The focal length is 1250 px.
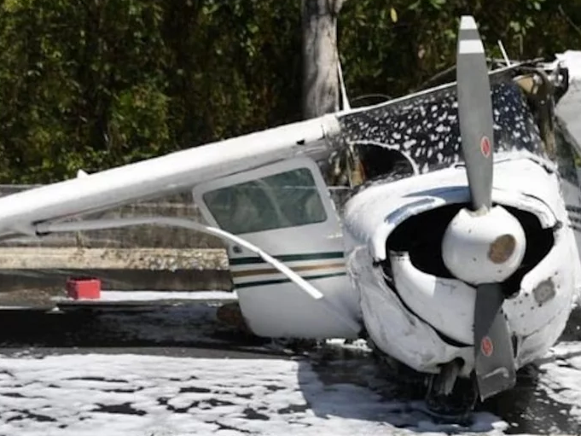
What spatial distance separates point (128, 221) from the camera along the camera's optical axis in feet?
31.1

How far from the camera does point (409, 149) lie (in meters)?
8.14

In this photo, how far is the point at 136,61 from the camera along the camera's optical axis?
58.6 feet

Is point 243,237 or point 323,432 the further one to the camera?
point 243,237

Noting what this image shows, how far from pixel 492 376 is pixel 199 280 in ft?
22.2

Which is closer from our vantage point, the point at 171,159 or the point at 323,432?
the point at 323,432

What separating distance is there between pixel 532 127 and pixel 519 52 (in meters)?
9.21

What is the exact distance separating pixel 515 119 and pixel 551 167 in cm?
43

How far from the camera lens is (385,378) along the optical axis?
862 centimetres

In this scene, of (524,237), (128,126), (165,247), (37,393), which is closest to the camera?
(524,237)

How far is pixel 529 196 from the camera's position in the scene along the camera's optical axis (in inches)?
274

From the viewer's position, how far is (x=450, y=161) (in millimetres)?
7841

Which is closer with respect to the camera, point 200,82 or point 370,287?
point 370,287

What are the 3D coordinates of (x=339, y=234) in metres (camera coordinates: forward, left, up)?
(9.04, -0.35, -0.12)

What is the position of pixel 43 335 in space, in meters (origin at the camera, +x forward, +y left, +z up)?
(10.44, 2.02, -0.97)

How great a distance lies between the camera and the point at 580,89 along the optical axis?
8936 millimetres

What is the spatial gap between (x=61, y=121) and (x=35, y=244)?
494cm

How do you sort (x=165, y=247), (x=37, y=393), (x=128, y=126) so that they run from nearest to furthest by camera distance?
(x=37, y=393) < (x=165, y=247) < (x=128, y=126)

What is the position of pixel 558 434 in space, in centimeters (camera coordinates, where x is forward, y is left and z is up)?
(718, -155, -125)

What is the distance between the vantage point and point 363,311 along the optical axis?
7.63m

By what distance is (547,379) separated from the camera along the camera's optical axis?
8.59 metres

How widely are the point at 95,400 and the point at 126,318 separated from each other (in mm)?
3288

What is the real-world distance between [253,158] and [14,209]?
171 cm
